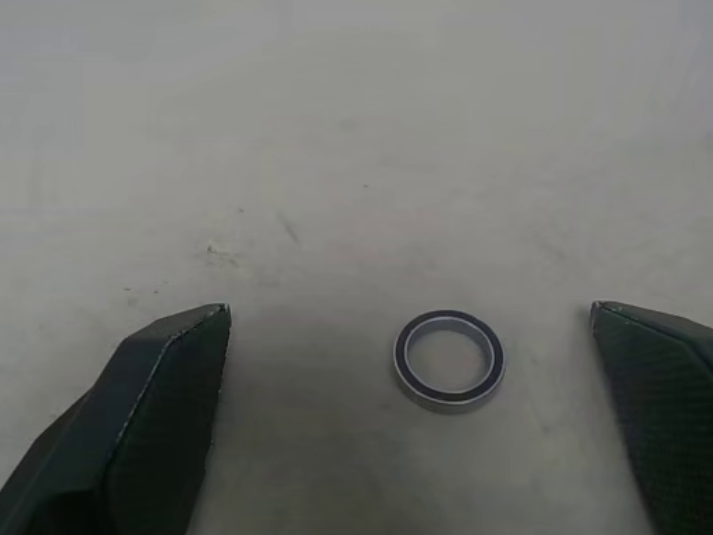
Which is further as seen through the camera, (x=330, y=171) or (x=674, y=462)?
(x=330, y=171)

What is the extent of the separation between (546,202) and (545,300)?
0.03 m

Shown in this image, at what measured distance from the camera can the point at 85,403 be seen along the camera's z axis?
6.5 centimetres

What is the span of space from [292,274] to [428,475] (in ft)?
0.16

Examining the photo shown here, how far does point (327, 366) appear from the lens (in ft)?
0.33

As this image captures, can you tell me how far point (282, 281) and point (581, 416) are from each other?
0.06 m

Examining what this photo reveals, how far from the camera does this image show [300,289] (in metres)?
0.11

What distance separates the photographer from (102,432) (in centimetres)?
6.1

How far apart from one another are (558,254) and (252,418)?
2.77 inches

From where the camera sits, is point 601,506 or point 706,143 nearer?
point 601,506

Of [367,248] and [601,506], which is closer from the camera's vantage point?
[601,506]

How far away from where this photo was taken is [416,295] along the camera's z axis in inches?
4.32

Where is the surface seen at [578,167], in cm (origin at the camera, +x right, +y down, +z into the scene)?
(5.2, -2.4, 12.9)

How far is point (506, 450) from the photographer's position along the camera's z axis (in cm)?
9.1

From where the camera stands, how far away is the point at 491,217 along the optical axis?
122 millimetres

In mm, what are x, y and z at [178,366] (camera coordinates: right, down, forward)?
(-24, 13, 73)

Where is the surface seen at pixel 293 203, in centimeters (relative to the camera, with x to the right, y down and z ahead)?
(-1.4, -1.4, 12.5)

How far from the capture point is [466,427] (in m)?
0.09

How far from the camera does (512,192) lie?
12.6 cm

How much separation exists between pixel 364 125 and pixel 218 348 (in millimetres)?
72

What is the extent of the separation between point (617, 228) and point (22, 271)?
0.421 ft
